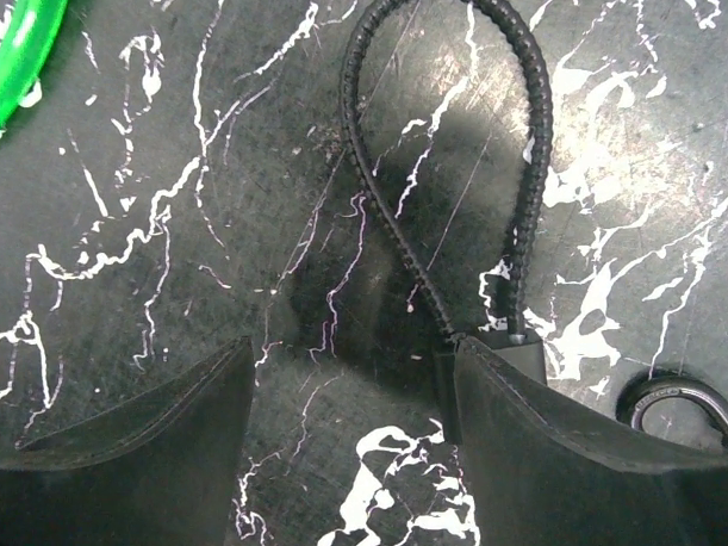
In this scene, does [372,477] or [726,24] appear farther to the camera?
[372,477]

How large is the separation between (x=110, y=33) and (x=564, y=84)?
0.144 meters

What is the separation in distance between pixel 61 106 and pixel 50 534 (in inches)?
6.56

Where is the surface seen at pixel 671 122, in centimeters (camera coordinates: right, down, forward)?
(8.8, -4.3, 14.7)

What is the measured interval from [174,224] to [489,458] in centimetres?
13.1

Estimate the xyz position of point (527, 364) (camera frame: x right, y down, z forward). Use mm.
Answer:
(51, 29, 162)

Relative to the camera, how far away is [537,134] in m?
0.153

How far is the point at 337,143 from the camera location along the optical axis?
0.164 m

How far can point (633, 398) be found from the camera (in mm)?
166

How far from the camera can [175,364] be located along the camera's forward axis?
0.640ft

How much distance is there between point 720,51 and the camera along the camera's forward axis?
0.464ft

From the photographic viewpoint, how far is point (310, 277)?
6.98 inches

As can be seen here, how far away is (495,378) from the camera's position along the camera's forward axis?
10.9 cm

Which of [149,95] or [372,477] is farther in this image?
[372,477]

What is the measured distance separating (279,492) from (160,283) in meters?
0.093

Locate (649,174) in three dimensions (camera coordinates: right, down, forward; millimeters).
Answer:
(84, -29, 152)

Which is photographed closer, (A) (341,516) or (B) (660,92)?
(B) (660,92)

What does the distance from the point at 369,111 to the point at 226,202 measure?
57 mm

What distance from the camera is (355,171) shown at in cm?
16.5

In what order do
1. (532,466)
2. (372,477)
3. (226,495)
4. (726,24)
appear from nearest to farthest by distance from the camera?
1. (532,466)
2. (226,495)
3. (726,24)
4. (372,477)

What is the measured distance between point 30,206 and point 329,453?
0.473ft

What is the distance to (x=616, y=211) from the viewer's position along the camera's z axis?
156mm

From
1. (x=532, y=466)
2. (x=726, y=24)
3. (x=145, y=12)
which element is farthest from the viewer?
(x=145, y=12)
